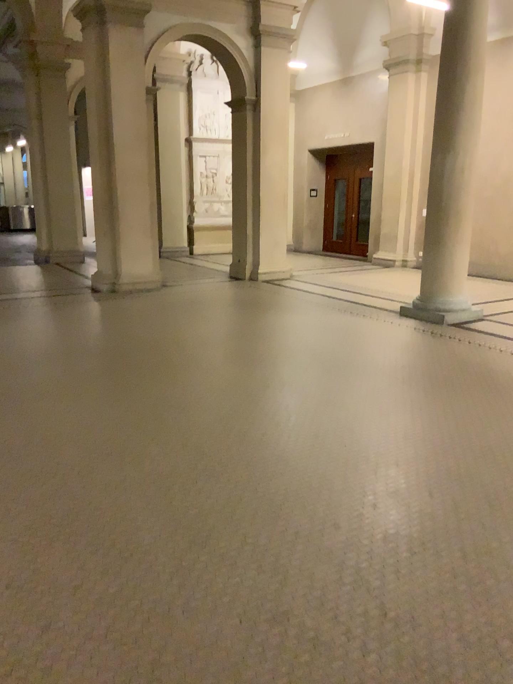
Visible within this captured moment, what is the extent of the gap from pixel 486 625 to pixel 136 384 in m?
3.12

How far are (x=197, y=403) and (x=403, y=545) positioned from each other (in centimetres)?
202

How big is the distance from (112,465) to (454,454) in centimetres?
200

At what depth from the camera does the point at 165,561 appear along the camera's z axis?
2.39m

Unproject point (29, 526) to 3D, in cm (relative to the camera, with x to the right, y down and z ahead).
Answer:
(-104, 89, 262)

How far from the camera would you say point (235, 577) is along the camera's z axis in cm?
229

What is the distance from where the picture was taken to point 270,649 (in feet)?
6.34

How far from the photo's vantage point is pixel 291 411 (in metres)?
4.02

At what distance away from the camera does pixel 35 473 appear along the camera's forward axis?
3135mm

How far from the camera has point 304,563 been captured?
2.38m

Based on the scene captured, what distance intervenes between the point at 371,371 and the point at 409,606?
288 centimetres

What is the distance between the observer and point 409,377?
15.7ft

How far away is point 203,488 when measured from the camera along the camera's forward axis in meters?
2.98

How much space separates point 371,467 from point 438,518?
56 centimetres

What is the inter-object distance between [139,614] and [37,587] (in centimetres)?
44

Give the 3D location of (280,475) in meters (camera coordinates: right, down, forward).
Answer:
(0.14, 0.77, 3.12)

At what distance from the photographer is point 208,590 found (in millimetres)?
2217

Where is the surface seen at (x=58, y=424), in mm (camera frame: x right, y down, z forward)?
(-1305, 600, 3775)
